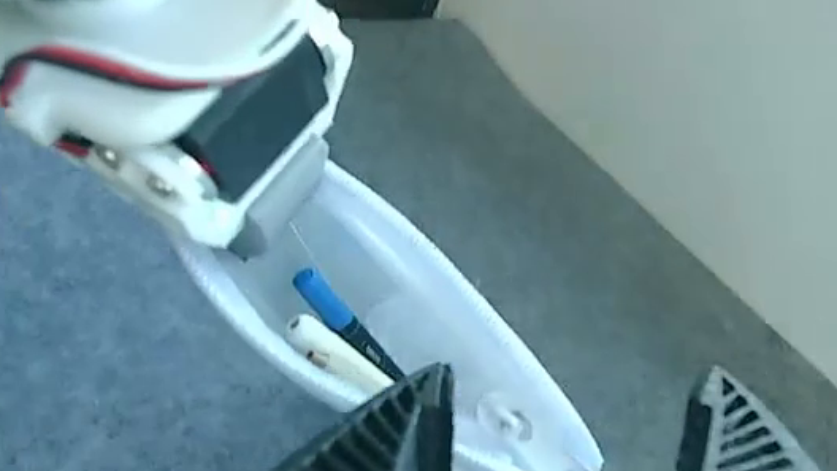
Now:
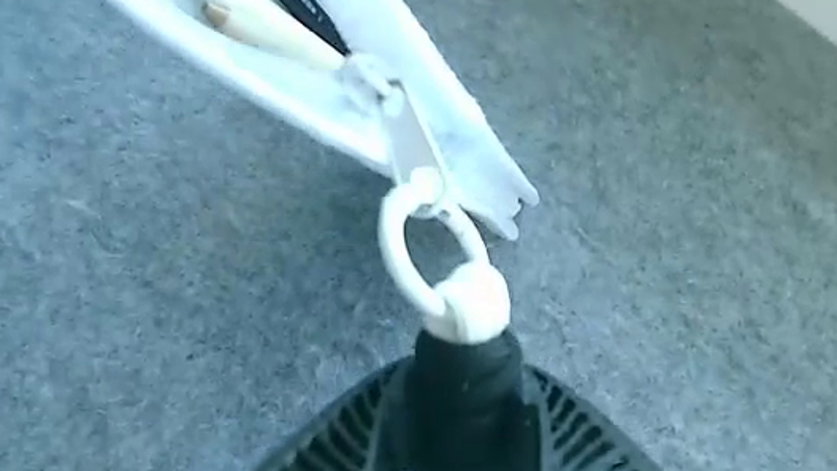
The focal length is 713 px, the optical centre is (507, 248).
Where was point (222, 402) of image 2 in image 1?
out of view
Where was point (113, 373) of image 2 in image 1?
out of view
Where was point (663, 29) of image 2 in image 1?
[692, 369]
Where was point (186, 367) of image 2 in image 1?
out of view
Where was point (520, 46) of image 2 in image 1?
[562, 371]
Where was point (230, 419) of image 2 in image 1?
out of view
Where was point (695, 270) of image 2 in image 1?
out of view
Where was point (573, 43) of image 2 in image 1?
[609, 373]
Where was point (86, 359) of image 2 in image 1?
out of view
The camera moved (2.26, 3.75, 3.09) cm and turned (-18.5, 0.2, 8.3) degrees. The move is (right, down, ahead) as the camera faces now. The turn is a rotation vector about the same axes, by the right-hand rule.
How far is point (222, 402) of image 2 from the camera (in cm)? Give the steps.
Match in image 1: out of view, so can't triangulate
Depth ≈ 24.6 cm
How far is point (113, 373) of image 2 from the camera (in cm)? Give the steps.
Match in image 1: out of view, so can't triangulate
Depth ≈ 24.3 cm
